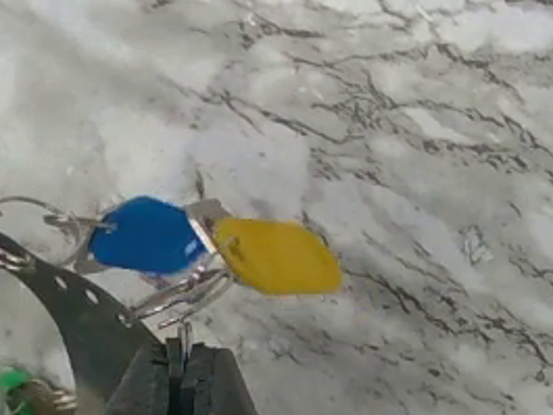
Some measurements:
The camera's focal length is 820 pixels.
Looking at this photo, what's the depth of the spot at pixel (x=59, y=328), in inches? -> Depth: 11.5 in.
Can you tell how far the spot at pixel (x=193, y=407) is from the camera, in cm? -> Approximately 10.6 cm.
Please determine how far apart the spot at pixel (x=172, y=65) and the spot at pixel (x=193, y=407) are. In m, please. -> About 0.188 m, straight-line.
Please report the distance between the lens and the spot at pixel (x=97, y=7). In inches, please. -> Depth: 11.4 in.
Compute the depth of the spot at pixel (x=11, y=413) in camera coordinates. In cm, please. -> The camera is 29.5 cm from the spot at pixel (x=11, y=413).
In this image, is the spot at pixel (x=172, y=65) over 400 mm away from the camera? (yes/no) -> no
